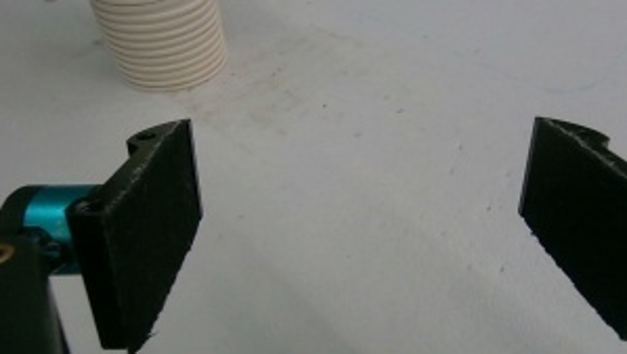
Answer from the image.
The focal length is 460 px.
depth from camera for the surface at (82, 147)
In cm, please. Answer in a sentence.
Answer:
The distance between the lens and the surface at (82, 147) is 25.3 cm.
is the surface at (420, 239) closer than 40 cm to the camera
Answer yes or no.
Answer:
yes
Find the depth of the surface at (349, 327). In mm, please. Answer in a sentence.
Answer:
The surface at (349, 327) appears at a camera distance of 177 mm.
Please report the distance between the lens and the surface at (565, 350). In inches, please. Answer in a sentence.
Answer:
The distance from the camera to the surface at (565, 350) is 6.6 in.
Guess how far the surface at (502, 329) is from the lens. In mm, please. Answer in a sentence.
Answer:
Along the camera's viewing axis, the surface at (502, 329) is 174 mm out.
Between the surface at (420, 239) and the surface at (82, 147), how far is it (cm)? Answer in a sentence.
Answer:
The distance from the surface at (82, 147) to the surface at (420, 239) is 18.7 cm.
